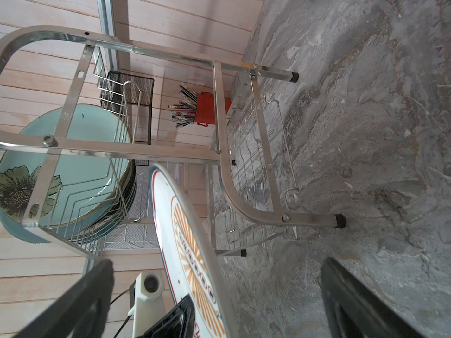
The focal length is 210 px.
- distance from fingertips to the flower at column 14, row 182 (centimeters): 37.8
